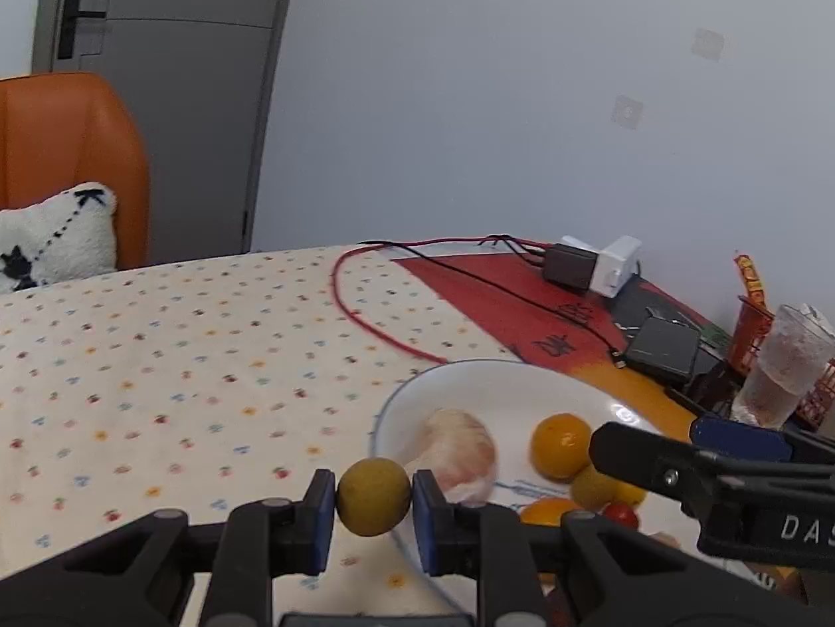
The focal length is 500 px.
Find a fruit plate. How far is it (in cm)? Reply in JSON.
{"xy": [509, 395], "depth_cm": 30.6}
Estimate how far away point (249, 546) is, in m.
0.083
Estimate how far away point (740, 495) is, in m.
0.099
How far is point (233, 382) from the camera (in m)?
0.301
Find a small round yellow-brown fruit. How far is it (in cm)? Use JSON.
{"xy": [373, 497], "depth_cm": 13.9}
